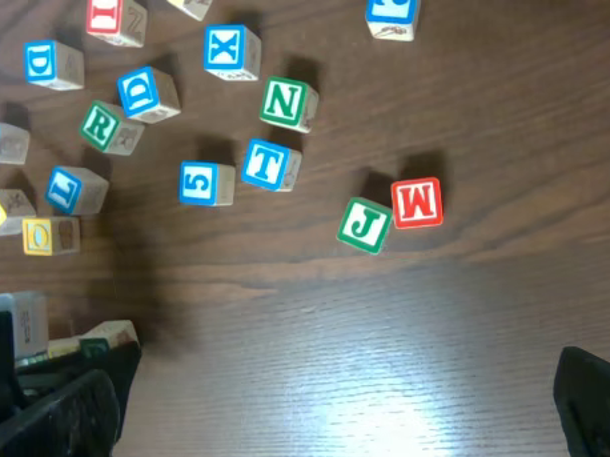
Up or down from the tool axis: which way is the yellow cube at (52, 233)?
down

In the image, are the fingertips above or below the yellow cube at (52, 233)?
below

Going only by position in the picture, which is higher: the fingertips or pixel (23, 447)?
the fingertips

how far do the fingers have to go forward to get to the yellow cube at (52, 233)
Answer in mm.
248 mm

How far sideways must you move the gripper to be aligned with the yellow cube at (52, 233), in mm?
left 223 mm

